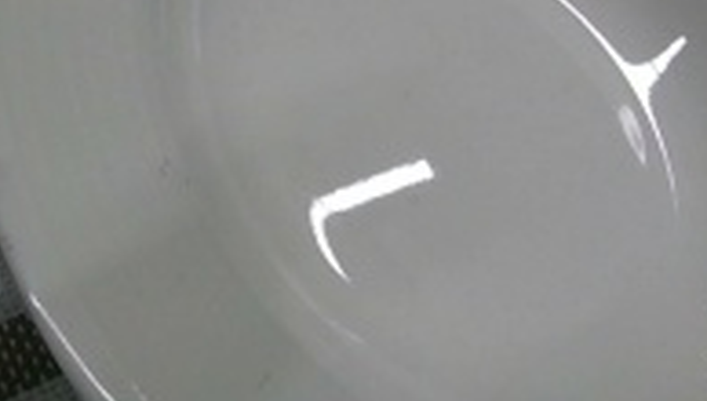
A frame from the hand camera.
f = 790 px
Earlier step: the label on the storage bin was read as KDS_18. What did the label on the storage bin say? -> KDS_18
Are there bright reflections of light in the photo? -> Yes, there are bright white reflections in the photo.
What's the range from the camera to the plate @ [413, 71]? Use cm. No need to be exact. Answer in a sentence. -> The plate @ [413, 71] is at a depth of 18 centimeters.
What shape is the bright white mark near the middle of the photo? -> A bent, hook-like shape
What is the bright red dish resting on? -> The dish is pale grey or white rather than bright red, and it seems to rest on a dark woven surface.
